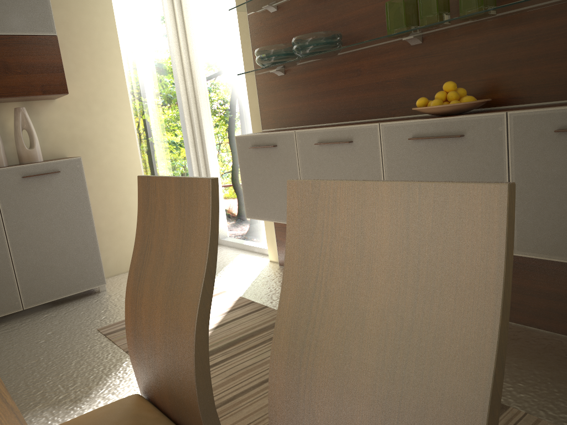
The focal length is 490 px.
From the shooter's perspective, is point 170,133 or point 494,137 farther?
point 170,133

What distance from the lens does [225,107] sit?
4.18 metres

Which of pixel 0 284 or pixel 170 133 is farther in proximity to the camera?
pixel 170 133

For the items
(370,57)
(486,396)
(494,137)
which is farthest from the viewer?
(370,57)

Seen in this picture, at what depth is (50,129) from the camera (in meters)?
3.69

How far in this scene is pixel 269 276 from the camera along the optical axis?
3577 millimetres

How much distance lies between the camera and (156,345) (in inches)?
43.2

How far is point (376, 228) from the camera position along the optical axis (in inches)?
26.0

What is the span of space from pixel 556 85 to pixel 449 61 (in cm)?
51

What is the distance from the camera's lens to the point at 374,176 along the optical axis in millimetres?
2432

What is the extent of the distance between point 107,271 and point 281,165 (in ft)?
6.41

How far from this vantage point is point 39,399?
2.23 meters

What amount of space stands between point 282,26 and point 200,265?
2.59m

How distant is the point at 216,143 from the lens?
14.5 feet

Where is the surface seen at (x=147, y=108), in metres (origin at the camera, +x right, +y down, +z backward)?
(-1.19, -0.90, -4.28)

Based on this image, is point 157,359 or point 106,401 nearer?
point 157,359

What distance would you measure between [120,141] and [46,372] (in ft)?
6.83

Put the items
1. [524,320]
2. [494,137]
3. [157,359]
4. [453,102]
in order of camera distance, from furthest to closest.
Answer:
[524,320]
[453,102]
[494,137]
[157,359]

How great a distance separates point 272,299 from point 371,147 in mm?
1229

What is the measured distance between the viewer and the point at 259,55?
2974 millimetres

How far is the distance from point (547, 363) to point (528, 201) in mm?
696

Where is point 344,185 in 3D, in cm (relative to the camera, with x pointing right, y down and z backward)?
(9, -4, -70)

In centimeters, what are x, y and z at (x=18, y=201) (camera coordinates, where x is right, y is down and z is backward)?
(-177, -8, -328)
